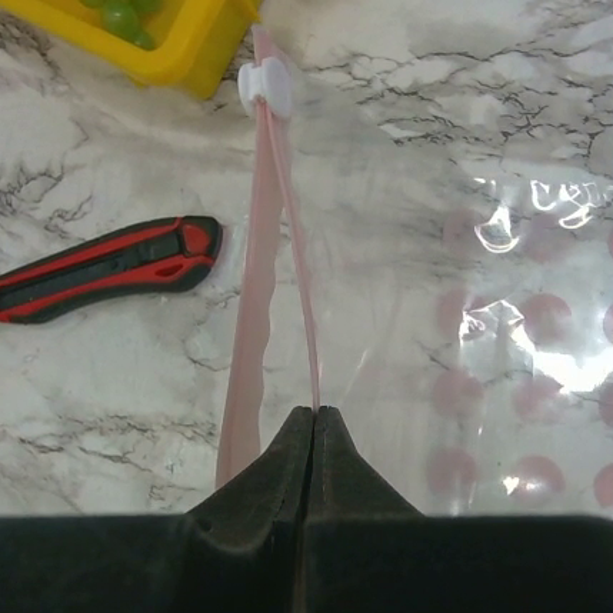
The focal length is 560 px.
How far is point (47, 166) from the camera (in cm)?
33.3
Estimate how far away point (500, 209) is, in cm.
28.4
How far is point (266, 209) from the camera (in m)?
0.306
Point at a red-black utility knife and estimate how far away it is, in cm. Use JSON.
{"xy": [160, 256], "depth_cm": 29.8}
